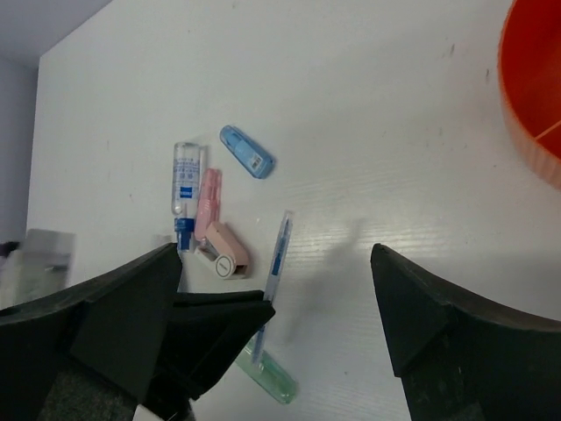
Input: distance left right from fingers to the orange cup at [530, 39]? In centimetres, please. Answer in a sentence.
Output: The lateral shift required before the jaws line up with the orange cup at [530, 39] is 14.2 cm to the right.
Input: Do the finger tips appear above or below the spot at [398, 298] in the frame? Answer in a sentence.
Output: In the frame, the finger tips are above the spot at [398, 298].
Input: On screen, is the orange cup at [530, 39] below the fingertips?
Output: No.
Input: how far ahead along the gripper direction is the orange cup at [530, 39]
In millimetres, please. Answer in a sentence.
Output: Along where the gripper points, the separation between its tips and the orange cup at [530, 39] is 117 mm.
